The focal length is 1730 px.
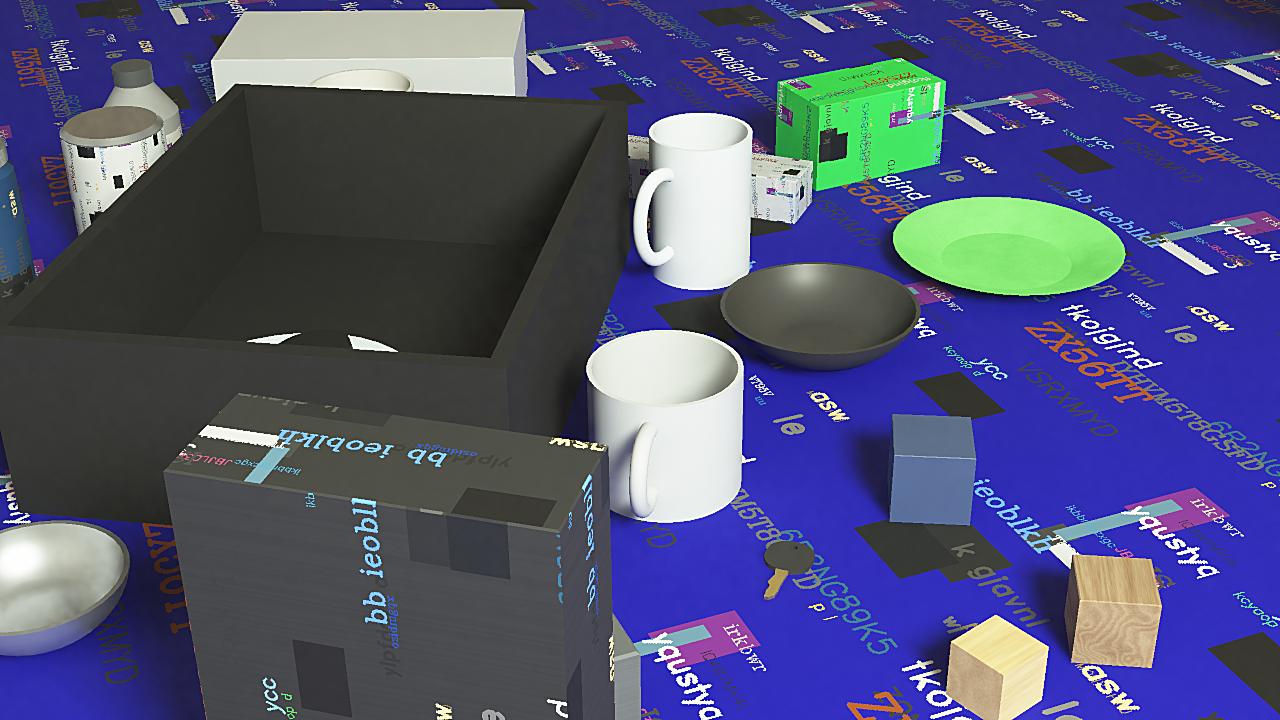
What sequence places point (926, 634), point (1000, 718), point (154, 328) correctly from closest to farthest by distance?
point (1000, 718)
point (926, 634)
point (154, 328)

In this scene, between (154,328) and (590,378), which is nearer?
(590,378)

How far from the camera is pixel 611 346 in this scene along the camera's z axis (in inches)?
40.48

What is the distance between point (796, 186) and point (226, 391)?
0.544 metres

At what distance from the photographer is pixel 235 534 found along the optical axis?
0.657 m

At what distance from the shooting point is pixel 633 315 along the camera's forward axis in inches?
48.24

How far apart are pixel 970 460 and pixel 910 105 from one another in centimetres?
51.8

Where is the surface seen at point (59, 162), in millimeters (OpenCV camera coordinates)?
(-499, -170, 1483)

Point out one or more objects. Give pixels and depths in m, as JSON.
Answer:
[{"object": "box", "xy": [861, 121], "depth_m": 1.400}, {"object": "block", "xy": [996, 670], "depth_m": 0.830}]

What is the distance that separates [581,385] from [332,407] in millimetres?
457

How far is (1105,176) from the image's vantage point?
1.431 meters

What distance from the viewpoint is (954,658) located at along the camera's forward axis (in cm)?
85.2

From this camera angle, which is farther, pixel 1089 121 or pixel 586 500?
pixel 1089 121

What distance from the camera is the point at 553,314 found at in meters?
1.035

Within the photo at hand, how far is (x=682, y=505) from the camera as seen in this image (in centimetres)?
99.6

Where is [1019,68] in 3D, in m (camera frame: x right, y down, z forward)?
(0.365, -0.280, 1.660)

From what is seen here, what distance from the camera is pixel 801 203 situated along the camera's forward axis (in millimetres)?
1363

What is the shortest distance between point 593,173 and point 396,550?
1.789ft
